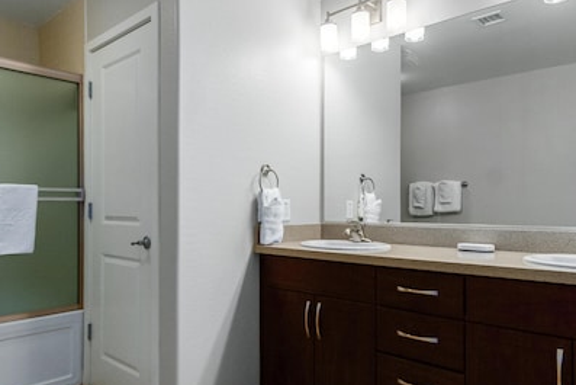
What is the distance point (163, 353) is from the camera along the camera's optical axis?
6.54 feet

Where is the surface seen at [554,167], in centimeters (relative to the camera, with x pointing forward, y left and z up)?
(189, -114, 10)

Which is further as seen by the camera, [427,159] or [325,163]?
[325,163]

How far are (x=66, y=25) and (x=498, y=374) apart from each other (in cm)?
314

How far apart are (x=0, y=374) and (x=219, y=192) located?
5.11ft

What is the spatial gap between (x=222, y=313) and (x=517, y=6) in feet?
6.49

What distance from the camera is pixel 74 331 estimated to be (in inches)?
100

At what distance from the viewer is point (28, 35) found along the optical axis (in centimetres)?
322

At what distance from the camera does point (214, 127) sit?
6.83 feet

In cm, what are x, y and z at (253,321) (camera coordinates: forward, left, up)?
(226, 19, -68)

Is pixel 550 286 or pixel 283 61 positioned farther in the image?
pixel 283 61

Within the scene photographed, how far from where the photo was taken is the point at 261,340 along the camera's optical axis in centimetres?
228

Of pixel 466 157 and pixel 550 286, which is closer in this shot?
pixel 550 286

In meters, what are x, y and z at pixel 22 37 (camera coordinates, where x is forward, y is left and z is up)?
(3.19, 1.96, 1.14)

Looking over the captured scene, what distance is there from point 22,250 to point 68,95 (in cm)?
97

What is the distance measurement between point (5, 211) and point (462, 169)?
2.38 metres

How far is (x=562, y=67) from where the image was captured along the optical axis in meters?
1.90

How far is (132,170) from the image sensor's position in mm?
2257

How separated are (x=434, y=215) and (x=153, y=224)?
1.42m

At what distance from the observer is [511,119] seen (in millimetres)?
2029

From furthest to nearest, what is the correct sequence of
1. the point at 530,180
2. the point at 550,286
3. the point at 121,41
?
the point at 121,41
the point at 530,180
the point at 550,286

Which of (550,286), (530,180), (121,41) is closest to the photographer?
(550,286)

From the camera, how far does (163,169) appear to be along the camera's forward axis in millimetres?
2030
